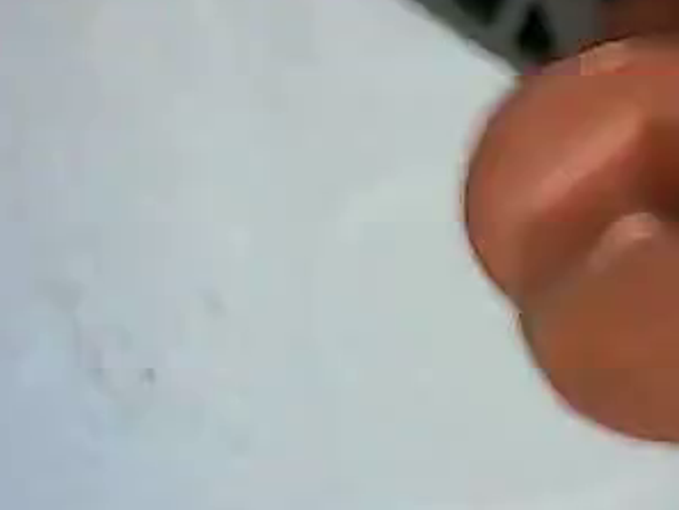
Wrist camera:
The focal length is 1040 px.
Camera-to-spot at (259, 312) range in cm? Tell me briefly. About 28.5 cm from the camera.
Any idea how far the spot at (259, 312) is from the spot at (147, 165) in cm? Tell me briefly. Around 4.9 cm, point to point.
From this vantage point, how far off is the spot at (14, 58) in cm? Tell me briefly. Around 27.4 cm.
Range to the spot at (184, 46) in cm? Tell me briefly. Approximately 28.4 cm.
